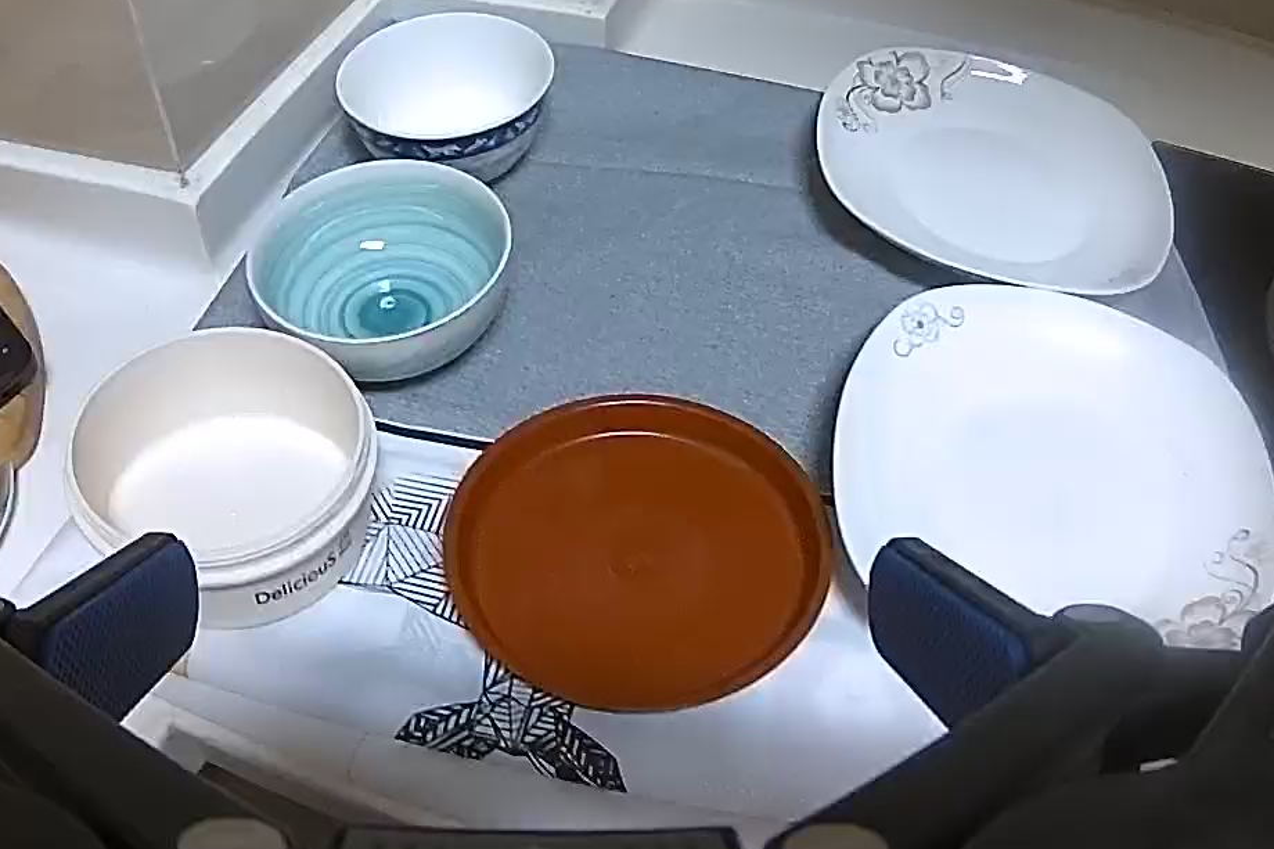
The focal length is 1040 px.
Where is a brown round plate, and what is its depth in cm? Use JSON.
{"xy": [637, 549], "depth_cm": 38.2}
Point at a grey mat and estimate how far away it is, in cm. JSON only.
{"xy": [677, 245], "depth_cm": 51.5}
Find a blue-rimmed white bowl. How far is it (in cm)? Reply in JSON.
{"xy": [447, 93], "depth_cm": 56.2}
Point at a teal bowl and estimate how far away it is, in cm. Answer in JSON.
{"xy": [380, 269], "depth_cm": 48.6}
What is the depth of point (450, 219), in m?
0.471
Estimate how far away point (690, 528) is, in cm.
38.7
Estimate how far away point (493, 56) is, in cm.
55.5
